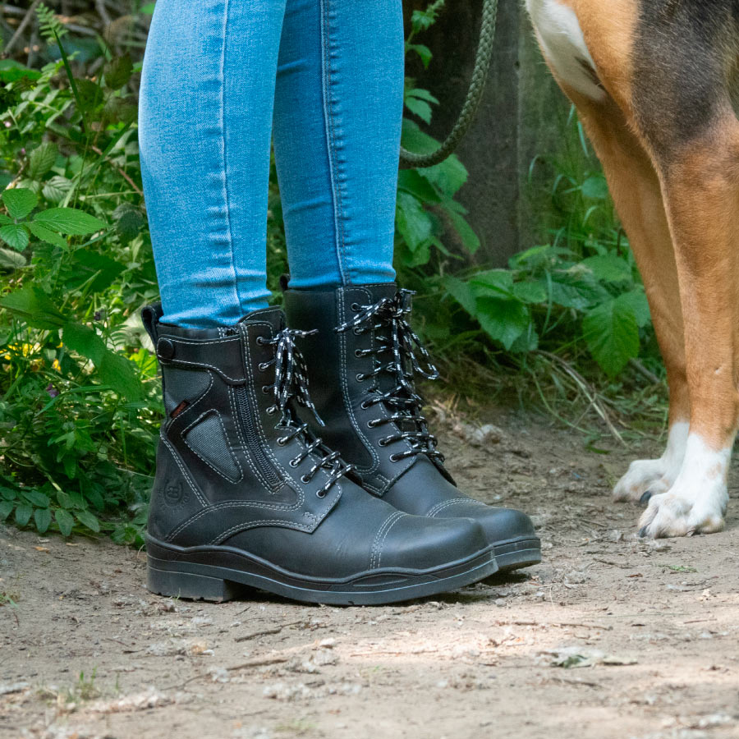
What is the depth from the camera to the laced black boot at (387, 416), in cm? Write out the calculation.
Edge pixels: (350, 285), (501, 571)
Real size parallel to the image plane ~ 25.2 cm
Size in the image = sqrt((501 - 350)**2 + (571 - 285)**2) = 323 px
Focal length ~ 4380 px
Depth = focal length * real size / size in the image = 4380 * 25.2 / 323 = 341.7 cm
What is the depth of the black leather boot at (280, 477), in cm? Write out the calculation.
Edge pixels: (146, 561), (496, 561)
Real size parallel to the image plane ~ 26.7 cm
Size in the image = 496 - 146 = 350 px
Depth = focal length * real size / size in the image = 4380 * 26.7 / 350 = 334.1 cm
